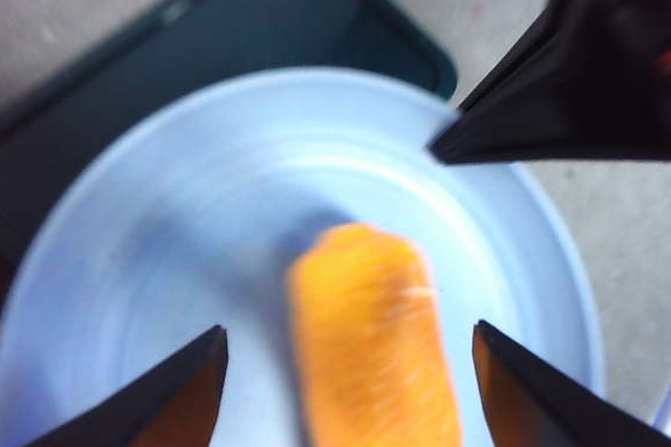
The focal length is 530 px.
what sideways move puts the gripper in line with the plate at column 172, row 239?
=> About 7.3 cm left, I think.
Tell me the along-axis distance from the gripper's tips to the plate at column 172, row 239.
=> Approx. 9.1 cm.
